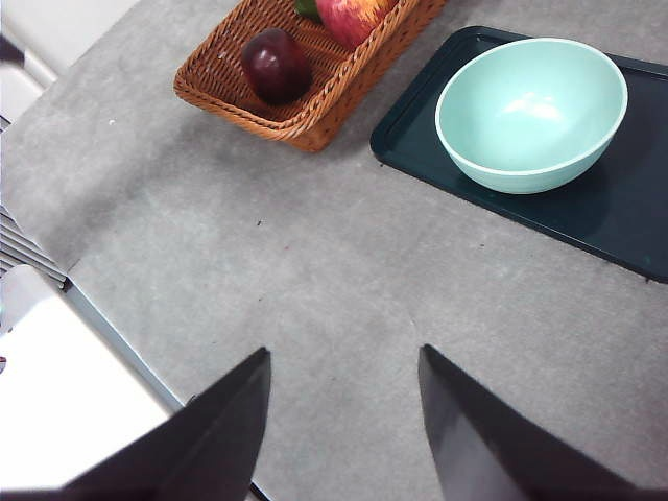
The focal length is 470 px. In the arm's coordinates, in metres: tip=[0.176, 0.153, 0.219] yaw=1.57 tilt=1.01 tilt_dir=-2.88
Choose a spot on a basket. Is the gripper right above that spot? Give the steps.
Basket: pixel (312, 120)
Where the gripper would land: (467, 473)
Offset right in the picture ~ -0.075 m
Offset up in the picture ~ 0.253 m
Picture right, in the arm's axes = (cos(yaw), sin(yaw)) = (cos(1.57), sin(1.57)) = (0.001, 1.000)
Picture up, in the arm's axes = (-sin(yaw), cos(yaw)) = (-1.000, 0.001)
Move = offset right * picture right + offset up * picture up = -0.075 * (0.001, 1.000) + 0.253 * (-1.000, 0.001) = (-0.253, -0.075) m
Goal = tip + move = (0.176, 0.153) + (-0.253, -0.075) = (-0.077, 0.078) m
Length of the move = sqrt((-0.253)**2 + (-0.075)**2) = 0.264 m
Lined up (within 0.02 m)? 0.264 >= 0.02, so no
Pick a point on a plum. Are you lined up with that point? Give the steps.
Plum: pixel (276, 65)
Where the gripper would land: (467, 473)
Offset right in the picture ~ -0.115 m
Offset up in the picture ~ 0.344 m
Picture right, in the arm's axes = (cos(yaw), sin(yaw)) = (cos(1.57), sin(1.57)) = (0.001, 1.000)
Picture up, in the arm's axes = (-sin(yaw), cos(yaw)) = (-1.000, 0.001)
Move = offset right * picture right + offset up * picture up = -0.115 * (0.001, 1.000) + 0.344 * (-1.000, 0.001) = (-0.344, -0.115) m
Goal = tip + move = (0.176, 0.153) + (-0.344, -0.115) = (-0.168, 0.038) m
Length of the move = sqrt((-0.344)**2 + (-0.115)**2) = 0.363 m
Lined up (within 0.02 m)? 0.363 >= 0.02, so no
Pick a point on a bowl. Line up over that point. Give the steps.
Bowl: pixel (530, 114)
Where the gripper would land: (467, 473)
Offset right in the picture ~ 0.088 m
Offset up in the picture ~ 0.251 m
Picture right, in the arm's axes = (cos(yaw), sin(yaw)) = (cos(1.57), sin(1.57)) = (0.001, 1.000)
Picture up, in the arm's axes = (-sin(yaw), cos(yaw)) = (-1.000, 0.001)
Move = offset right * picture right + offset up * picture up = 0.088 * (0.001, 1.000) + 0.251 * (-1.000, 0.001) = (-0.251, 0.088) m
Goal = tip + move = (0.176, 0.153) + (-0.251, 0.088) = (-0.075, 0.241) m
Length of the move = sqrt((-0.251)**2 + 0.088**2) = 0.266 m
Already lined up (within 0.02 m)? 0.266 >= 0.02, so no
